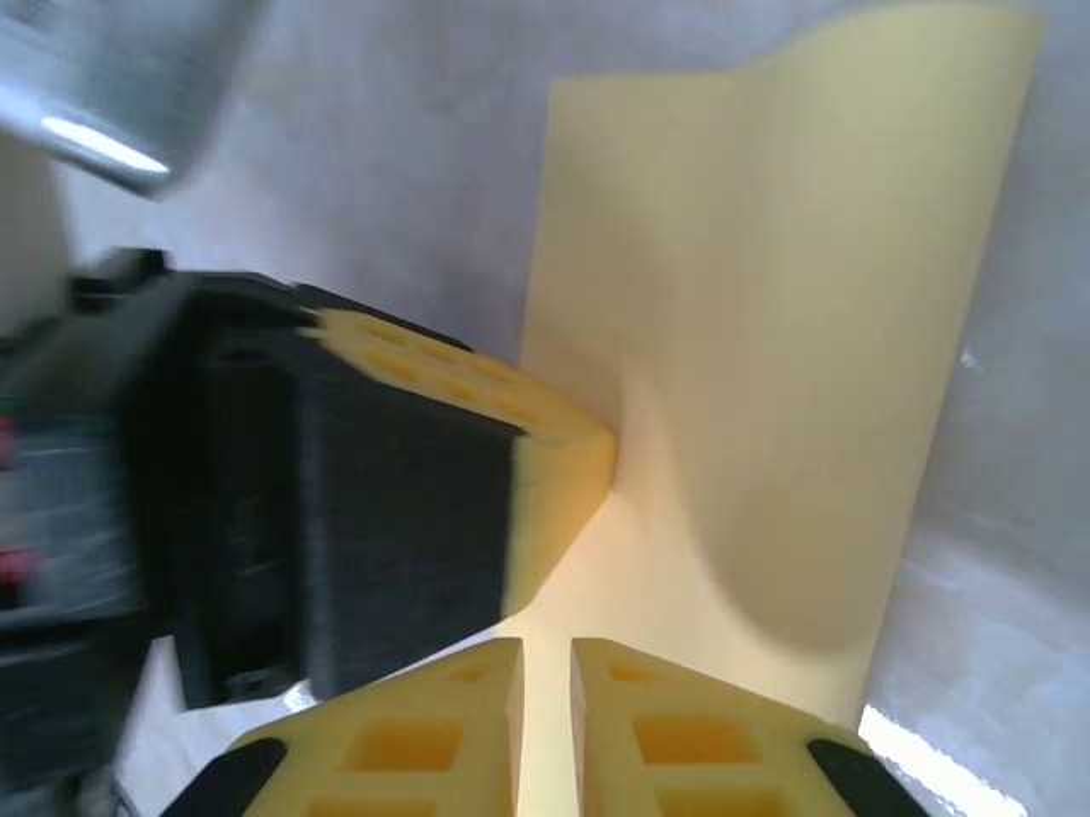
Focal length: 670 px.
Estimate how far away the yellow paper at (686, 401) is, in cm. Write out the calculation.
Real span ≈ 7.4 cm
Edges: (550, 385), (933, 431)
Apparent span = √((933 - 550)² + (431 - 385)²) = 386 px
Depth = focal length × real span / apparent span = 670 × 7.4 / 386 = 12.8 cm
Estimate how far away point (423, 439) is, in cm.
9.8
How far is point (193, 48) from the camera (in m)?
0.069
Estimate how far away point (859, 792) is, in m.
0.055
